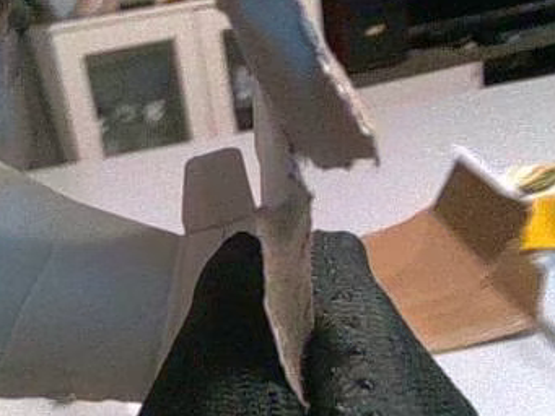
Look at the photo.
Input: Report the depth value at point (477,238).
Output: 43.6 cm
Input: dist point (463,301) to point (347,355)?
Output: 35.6 cm
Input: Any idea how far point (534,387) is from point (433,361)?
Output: 28.7 cm
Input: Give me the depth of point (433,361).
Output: 6.7 cm
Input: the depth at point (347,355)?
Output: 6.4 cm
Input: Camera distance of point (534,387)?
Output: 32.4 cm
